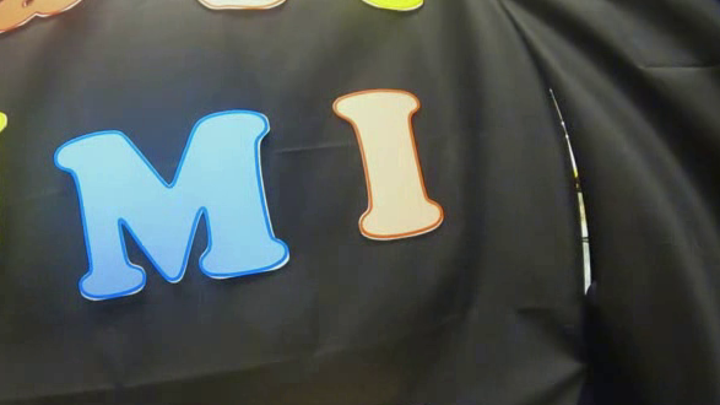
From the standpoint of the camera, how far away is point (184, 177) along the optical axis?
1.860 feet

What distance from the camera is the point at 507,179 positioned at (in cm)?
75.8

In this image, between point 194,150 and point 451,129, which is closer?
point 194,150

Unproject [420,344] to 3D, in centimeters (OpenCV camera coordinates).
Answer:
(12.3, 28.6, 68.7)

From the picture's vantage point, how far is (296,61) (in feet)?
2.16

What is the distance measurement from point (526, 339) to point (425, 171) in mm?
425

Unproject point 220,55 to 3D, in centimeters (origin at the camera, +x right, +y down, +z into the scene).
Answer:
(-21.4, -29.8, 61.1)

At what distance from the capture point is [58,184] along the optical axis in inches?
19.38

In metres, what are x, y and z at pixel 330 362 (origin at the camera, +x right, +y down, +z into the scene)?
(-0.040, 0.307, 0.623)

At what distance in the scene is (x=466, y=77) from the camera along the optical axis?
778 millimetres

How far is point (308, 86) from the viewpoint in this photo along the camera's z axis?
2.164 feet

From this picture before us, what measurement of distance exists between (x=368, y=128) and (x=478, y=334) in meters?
0.47

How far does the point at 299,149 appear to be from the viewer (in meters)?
0.64

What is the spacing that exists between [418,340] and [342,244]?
0.823ft

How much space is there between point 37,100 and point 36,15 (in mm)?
233

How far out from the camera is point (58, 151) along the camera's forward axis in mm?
495

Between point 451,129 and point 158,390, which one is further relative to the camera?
point 451,129

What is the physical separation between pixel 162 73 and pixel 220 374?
588mm

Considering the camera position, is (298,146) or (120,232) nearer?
(120,232)

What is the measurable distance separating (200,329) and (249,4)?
67.5 centimetres

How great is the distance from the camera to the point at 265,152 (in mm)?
619
